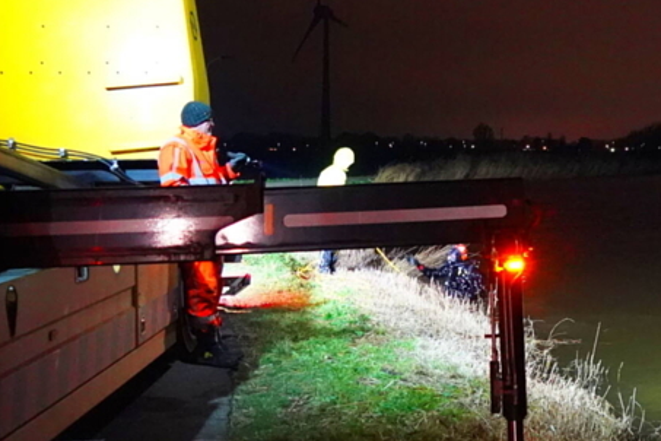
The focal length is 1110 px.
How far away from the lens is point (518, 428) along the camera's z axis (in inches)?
212

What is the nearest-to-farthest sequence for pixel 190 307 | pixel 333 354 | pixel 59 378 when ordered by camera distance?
pixel 59 378 < pixel 190 307 < pixel 333 354

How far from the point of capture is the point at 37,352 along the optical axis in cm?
556

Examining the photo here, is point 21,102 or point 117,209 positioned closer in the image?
point 117,209

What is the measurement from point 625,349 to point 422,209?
8660 mm

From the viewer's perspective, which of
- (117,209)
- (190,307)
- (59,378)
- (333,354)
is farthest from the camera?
(333,354)

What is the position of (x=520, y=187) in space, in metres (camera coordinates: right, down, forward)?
(0.90, -0.15, 5.19)

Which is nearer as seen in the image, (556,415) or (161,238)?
(161,238)

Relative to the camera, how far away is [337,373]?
9349mm

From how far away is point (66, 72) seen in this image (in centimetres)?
873

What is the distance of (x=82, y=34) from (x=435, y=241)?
452 cm

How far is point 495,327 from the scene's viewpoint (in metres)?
5.59

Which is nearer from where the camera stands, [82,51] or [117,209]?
[117,209]

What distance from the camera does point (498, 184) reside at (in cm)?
510

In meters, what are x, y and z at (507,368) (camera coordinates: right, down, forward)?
(0.86, 0.73, 5.40)

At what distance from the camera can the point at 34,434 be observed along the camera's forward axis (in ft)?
18.3

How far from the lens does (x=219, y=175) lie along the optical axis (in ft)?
27.3

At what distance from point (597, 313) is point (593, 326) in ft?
3.68

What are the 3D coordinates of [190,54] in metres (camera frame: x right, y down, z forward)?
(-1.11, -1.33, 9.08)

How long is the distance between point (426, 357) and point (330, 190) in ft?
17.4

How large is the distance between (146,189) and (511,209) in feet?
5.42

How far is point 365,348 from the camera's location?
10453 millimetres

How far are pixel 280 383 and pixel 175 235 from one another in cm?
416
